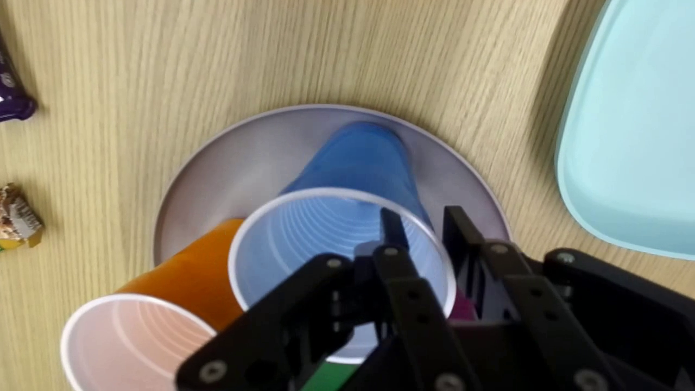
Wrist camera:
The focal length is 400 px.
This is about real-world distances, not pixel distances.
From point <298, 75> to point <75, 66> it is 150 millimeters.
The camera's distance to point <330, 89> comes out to 256 millimeters.
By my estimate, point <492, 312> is 113 millimeters from the camera.
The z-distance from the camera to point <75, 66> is 263 millimeters.
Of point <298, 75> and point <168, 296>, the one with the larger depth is point <298, 75>.
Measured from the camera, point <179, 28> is 250 millimeters away.
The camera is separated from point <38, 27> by 256 millimeters.
